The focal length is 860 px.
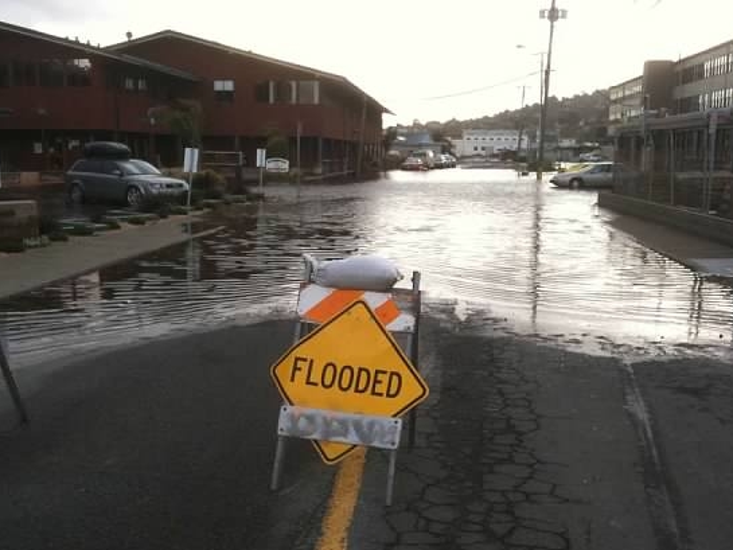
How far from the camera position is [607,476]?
482 centimetres

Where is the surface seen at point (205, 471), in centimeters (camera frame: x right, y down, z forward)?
(-91, 111, 482)

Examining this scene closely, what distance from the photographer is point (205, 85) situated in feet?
176

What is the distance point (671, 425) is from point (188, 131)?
1715 inches

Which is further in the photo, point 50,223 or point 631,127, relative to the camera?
point 631,127

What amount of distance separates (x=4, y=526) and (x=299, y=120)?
49397 mm

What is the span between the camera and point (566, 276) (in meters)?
13.1

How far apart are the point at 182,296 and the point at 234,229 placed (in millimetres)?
9213

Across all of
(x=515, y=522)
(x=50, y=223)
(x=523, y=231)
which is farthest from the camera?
(x=523, y=231)

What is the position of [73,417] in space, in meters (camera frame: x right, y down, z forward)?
(-2.01, 0.98, 5.83)

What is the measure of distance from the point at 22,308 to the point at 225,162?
4045cm

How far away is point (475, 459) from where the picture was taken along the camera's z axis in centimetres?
508

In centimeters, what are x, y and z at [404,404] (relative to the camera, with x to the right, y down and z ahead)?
(19, 67, 442)

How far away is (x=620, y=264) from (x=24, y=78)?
3747 centimetres

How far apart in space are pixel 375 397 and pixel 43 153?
4376 cm

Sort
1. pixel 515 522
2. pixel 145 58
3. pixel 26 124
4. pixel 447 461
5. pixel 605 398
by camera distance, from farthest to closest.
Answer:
pixel 145 58
pixel 26 124
pixel 605 398
pixel 447 461
pixel 515 522

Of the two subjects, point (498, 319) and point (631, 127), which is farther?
point (631, 127)

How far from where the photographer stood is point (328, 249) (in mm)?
16070

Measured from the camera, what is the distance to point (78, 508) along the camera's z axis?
4320mm

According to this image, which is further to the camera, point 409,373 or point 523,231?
point 523,231

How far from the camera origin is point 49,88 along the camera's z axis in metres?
43.0

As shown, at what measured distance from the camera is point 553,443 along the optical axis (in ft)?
17.6

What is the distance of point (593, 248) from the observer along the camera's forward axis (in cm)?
1707
